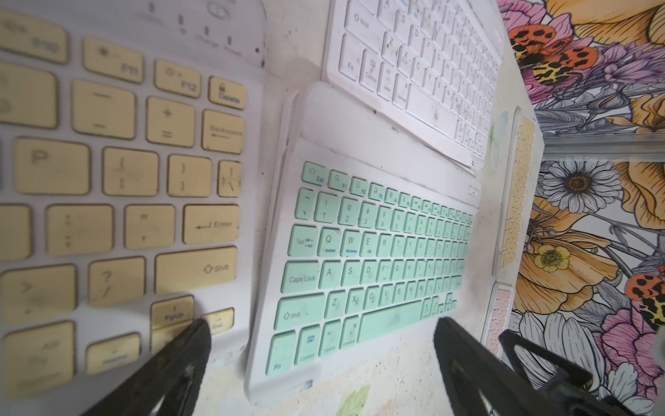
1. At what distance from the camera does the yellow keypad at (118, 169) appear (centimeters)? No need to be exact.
I'd estimate 7 cm.
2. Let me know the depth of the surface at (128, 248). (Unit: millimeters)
I'd estimate 77 mm.
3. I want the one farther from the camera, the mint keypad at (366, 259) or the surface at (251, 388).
My answer is the mint keypad at (366, 259).
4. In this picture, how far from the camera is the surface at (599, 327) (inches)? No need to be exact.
It's roughly 18 in from the lens.
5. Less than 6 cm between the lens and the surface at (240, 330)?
No
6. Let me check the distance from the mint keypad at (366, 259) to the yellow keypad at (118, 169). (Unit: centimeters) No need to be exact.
Roughly 13 cm.
